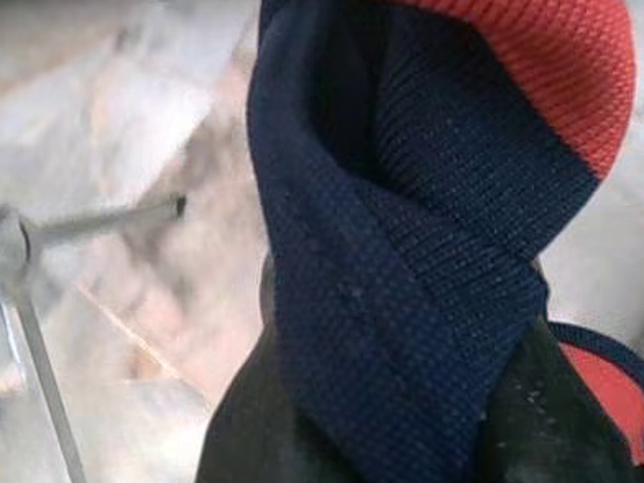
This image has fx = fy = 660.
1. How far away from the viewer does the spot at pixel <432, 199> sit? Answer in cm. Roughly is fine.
Around 6 cm.
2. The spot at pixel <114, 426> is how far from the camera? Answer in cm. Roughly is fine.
Around 75 cm.
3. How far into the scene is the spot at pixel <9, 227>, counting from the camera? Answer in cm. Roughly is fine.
Around 55 cm.
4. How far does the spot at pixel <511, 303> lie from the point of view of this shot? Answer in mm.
Around 61 mm.
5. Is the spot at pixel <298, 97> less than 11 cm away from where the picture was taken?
Yep.
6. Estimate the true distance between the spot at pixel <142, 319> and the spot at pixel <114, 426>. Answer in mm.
Around 129 mm.
